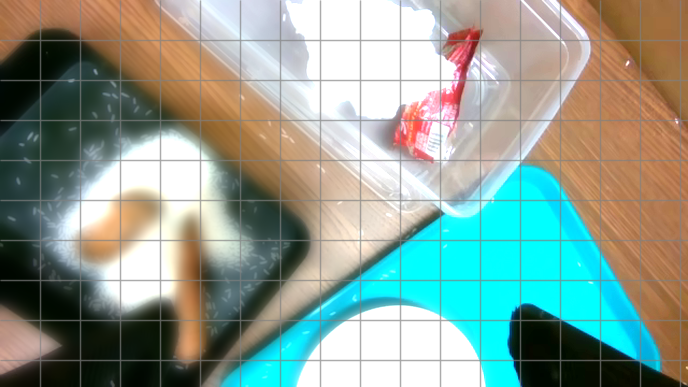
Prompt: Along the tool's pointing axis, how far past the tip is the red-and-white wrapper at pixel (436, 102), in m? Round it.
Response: 0.26 metres

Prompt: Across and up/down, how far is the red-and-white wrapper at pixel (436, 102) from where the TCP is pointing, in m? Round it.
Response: 0.09 metres to the right and 0.00 metres up

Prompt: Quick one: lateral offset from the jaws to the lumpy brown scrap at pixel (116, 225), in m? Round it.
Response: 0.18 metres to the left

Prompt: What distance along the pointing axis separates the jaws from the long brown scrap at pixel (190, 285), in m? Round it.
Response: 0.16 metres

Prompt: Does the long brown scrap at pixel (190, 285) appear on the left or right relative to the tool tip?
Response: left

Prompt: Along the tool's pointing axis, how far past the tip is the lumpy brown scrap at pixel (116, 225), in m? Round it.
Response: 0.17 metres

